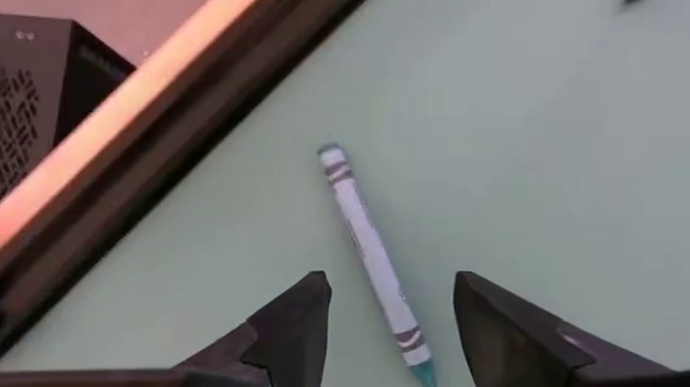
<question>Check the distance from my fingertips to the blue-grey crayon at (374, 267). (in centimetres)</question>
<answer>2.8 centimetres</answer>
